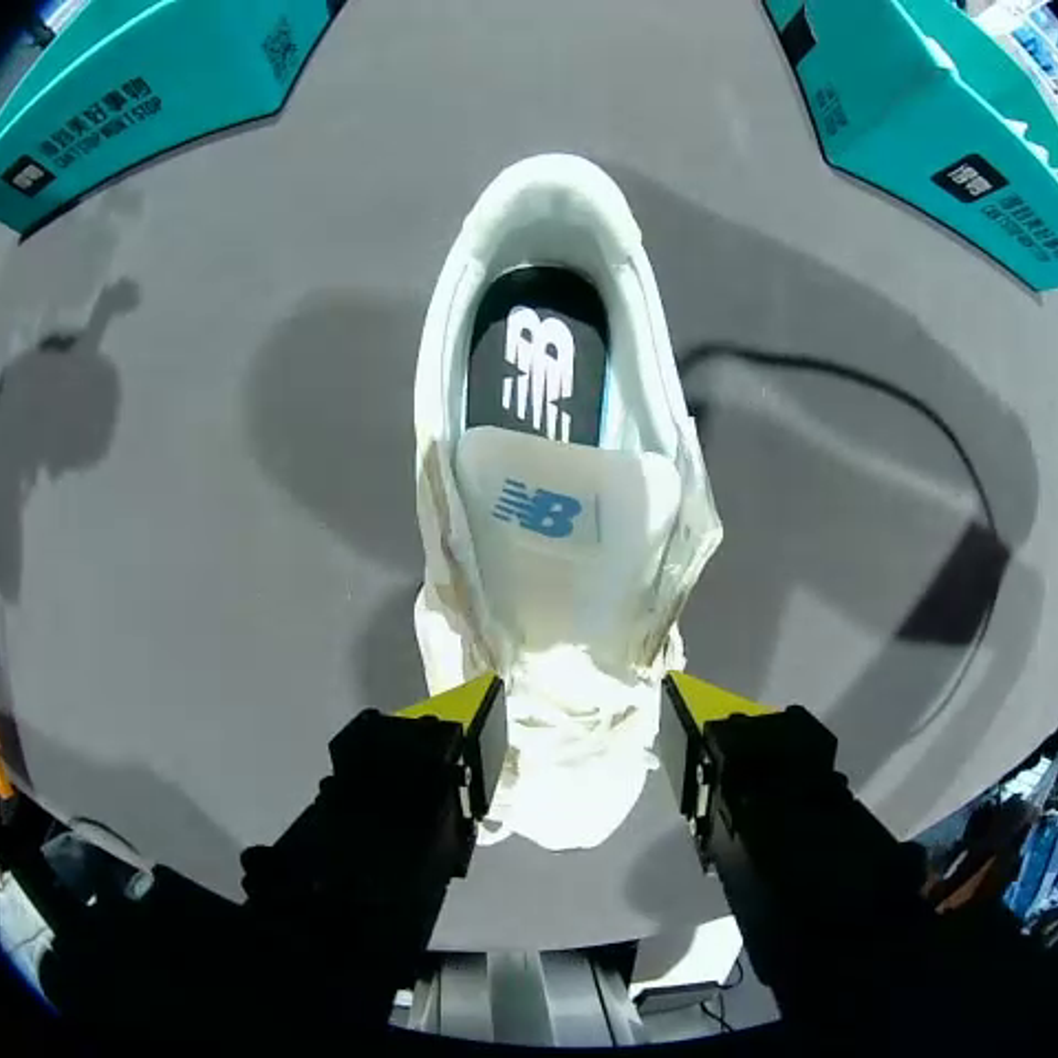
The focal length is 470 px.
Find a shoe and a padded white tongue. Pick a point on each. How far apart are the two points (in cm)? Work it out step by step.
Shoe: at (565, 508), depth ≈ 13.0 cm
Padded white tongue: at (605, 527), depth ≈ 13.0 cm
Difference across the image ≈ 1.2 cm
Depth difference = 13.0 - 13.0 = 0.0 cm
Distance = sqrt(difference across the image^2 + depth difference^2) = sqrt(1.2^2 + 0.0^2) = 1.2 cm
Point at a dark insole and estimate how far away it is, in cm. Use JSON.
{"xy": [536, 375], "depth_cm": 18.5}
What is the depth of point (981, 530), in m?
0.288
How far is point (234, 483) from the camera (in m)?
0.199
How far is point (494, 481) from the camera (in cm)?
12.9
